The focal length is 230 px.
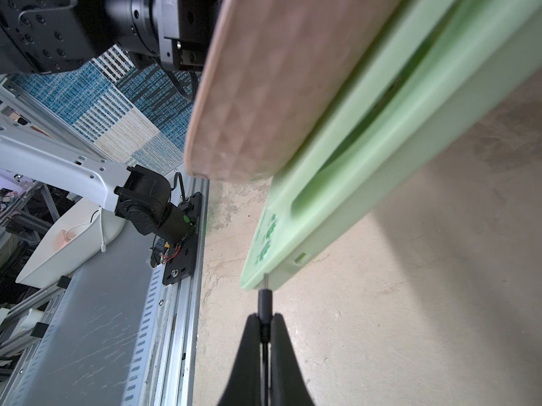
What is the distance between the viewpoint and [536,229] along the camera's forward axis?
0.656 feet

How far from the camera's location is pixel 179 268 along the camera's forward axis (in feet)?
1.38

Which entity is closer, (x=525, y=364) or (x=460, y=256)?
(x=525, y=364)

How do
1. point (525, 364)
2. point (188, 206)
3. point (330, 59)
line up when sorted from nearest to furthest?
point (330, 59) < point (525, 364) < point (188, 206)

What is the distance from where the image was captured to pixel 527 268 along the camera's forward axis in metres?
0.19

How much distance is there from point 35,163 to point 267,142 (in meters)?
0.41

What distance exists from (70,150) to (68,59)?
18.6cm

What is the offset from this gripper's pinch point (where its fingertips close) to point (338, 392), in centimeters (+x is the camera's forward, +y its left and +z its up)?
(11.5, -6.2, -11.1)

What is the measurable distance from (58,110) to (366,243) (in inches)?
31.12

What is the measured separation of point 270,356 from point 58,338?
717 mm

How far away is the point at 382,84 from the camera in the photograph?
0.06 meters

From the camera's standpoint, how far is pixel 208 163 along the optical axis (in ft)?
0.28

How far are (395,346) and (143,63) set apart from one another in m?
0.35

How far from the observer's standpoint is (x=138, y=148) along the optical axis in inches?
27.11

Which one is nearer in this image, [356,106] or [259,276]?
[356,106]

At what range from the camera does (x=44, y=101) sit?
1.879ft

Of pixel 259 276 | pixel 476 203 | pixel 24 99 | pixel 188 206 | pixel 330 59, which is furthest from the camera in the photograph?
pixel 24 99

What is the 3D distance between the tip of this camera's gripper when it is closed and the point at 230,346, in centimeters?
23.6

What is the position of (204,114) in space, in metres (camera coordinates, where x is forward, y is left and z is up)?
(0.068, 0.020, 0.025)

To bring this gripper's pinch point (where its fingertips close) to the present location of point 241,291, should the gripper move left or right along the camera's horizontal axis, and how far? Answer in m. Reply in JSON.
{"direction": "left", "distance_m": 0.042}

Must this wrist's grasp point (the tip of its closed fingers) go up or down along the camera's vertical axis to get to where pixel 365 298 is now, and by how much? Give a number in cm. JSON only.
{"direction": "down", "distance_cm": 4.3}

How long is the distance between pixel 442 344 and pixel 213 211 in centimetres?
39.9

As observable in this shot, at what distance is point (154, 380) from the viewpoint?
32.7 cm

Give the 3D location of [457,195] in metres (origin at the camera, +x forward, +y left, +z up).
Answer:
(0.247, -0.200, 0.007)

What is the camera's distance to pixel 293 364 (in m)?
0.07

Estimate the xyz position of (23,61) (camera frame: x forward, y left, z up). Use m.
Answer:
(0.211, 0.234, 0.124)

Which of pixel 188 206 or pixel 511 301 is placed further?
pixel 188 206
